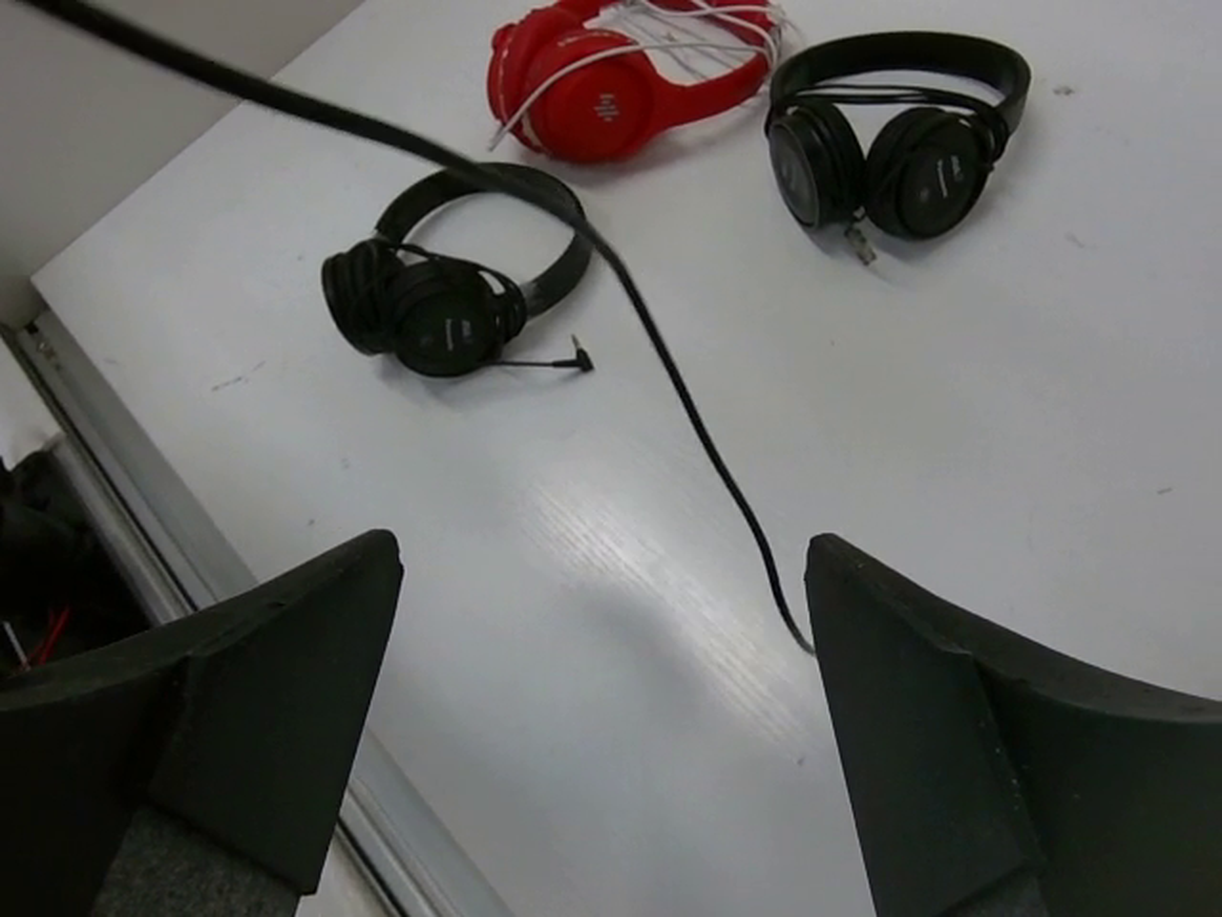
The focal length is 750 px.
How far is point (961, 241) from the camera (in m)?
0.43
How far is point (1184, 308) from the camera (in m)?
0.38
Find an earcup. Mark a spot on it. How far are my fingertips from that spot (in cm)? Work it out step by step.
Where the fingertips would meet: pixel (598, 549), depth ≈ 14.9 cm
Earcup: pixel (927, 167), depth ≈ 39.5 cm
Ahead = object depth - fingertip depth = 39.5 - 14.9 = 24.6 cm
Right of the fingertips ≈ 16.5 cm
Down from the fingertips ≈ -17.1 cm
Straight-line distance = √(ahead² + right² + down²) = √(24.6² + 16.5² + (-17.1)²) = 34.2 cm
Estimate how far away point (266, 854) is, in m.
0.10
